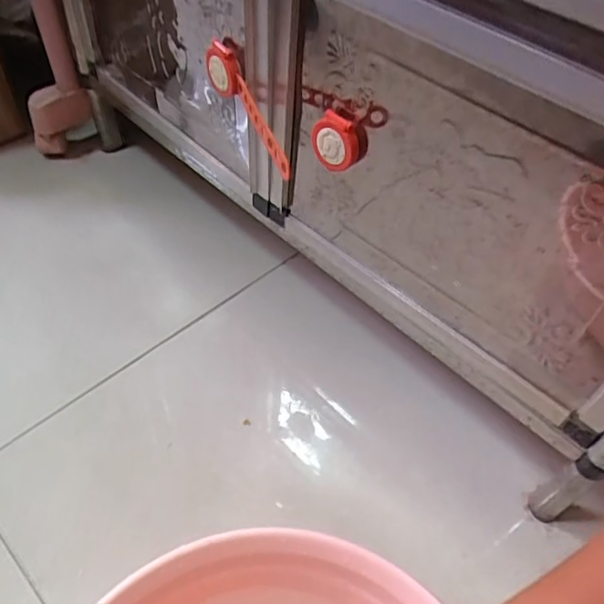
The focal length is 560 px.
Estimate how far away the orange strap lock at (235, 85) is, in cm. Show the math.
Opposite edges: (216, 39), (284, 179)
True size ≈ 13.3 cm
Apparent size = √((284 - 216)² + (179 - 39)²) = 156 px
Distance = focal length · true size / apparent size = 560 · 13.3 / 156 = 47.7 cm
